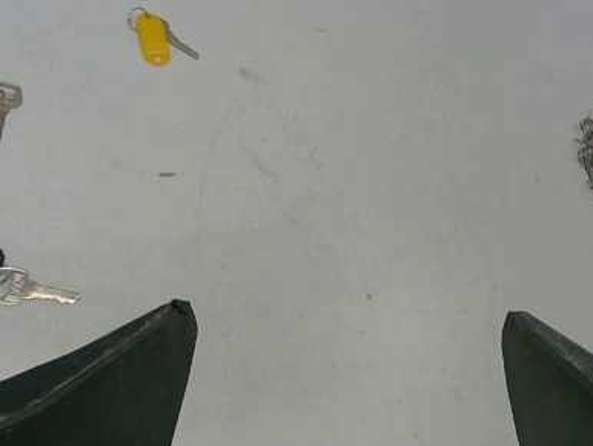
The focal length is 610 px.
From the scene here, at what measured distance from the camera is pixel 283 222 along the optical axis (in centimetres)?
49.4

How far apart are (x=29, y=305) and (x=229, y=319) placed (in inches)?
5.11

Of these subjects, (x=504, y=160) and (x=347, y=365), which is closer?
(x=347, y=365)

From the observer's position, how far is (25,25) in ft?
1.615

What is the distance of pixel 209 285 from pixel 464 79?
37.1 cm

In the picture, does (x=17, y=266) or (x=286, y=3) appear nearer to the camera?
(x=17, y=266)

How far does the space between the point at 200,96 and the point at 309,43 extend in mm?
132

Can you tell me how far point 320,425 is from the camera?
432 millimetres

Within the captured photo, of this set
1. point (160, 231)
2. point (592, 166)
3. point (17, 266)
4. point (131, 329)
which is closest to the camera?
point (131, 329)

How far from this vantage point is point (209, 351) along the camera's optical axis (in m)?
0.430

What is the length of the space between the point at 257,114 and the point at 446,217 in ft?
0.638

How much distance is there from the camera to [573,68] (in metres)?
0.726

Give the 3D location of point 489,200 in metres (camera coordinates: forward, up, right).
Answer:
(0.582, 0.022, 0.190)

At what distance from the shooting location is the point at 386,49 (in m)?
0.620

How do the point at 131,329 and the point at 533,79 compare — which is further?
the point at 533,79

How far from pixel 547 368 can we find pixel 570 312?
505 mm

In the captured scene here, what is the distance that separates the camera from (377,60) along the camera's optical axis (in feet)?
1.998

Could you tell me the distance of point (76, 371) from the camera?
4.04 inches

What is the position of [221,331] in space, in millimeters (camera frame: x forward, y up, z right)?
(439, -78, -53)

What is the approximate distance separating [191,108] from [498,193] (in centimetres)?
30.4

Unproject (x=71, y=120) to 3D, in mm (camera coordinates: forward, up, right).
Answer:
(471, 75, -165)

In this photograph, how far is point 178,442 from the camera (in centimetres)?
39.8

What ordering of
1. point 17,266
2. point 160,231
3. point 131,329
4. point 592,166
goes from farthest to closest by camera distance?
point 592,166 > point 160,231 > point 17,266 > point 131,329
